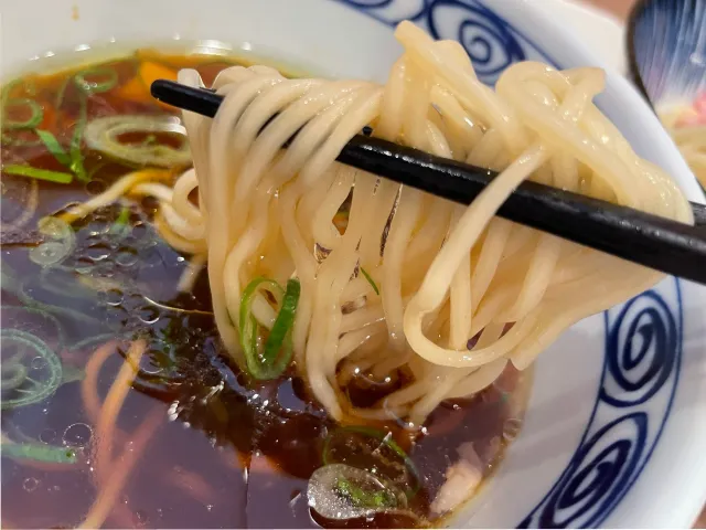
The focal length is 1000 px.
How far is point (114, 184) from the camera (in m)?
0.218
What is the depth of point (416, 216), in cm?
15.9
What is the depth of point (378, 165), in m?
0.151
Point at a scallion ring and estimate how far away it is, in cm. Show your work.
Position in the image: (142, 151)
Edges: (84, 131), (190, 150)
Size in pixels = √((190 − 84)² + (150 − 131)²) = 108 px
Real size ≈ 2.5 cm
Depth = focal length × real size / size in pixels = 1000 × 2.5 / 108 = 23.1 cm
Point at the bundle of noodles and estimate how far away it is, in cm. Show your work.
Position in the image: (398, 234)
Edges: (160, 221), (690, 221)
Size in pixels = 690 − 160 = 530 px
Real size ≈ 8.5 cm
Depth = focal length × real size / size in pixels = 1000 × 8.5 / 530 = 16.0 cm
